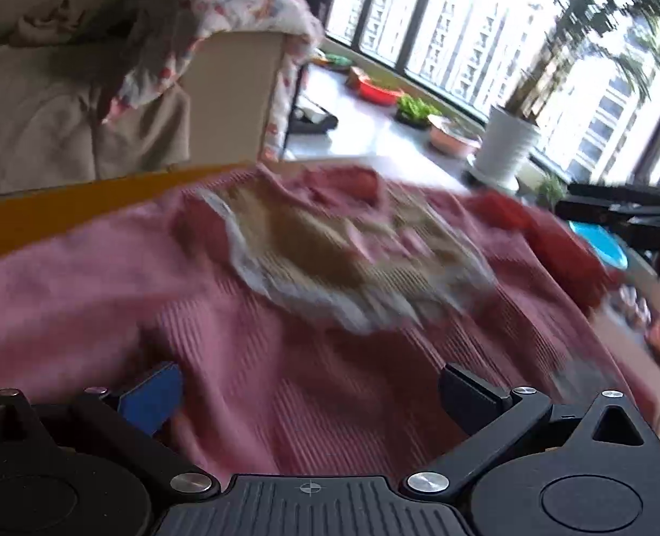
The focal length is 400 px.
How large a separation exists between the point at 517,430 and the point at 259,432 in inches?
5.51

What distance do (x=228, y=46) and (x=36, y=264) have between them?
702 mm

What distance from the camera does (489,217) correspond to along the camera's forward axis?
1.442ft

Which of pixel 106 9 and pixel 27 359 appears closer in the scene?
pixel 27 359

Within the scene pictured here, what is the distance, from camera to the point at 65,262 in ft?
0.701

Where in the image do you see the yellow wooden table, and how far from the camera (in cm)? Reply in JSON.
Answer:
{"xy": [11, 220], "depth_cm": 24.3}

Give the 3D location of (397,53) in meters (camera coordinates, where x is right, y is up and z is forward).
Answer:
(0.574, 1.776, 2.978)

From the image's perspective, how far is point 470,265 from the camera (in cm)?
32.3

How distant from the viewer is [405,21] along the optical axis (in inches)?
110.53

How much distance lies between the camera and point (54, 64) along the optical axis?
0.709m

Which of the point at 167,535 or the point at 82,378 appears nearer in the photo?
the point at 167,535

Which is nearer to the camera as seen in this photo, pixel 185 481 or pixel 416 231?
pixel 185 481

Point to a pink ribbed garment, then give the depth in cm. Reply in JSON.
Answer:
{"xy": [285, 333], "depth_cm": 23.3}

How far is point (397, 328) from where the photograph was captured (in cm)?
24.4

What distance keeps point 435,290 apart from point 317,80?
2.976 m

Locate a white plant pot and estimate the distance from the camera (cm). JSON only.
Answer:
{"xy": [504, 144], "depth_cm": 185.1}

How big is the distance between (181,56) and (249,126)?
271 mm

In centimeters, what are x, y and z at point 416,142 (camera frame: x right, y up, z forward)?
(53.1, 75.5, 232.3)

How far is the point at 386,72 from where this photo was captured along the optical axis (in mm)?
2956

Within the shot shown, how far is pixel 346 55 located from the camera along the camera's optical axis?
3.341 meters
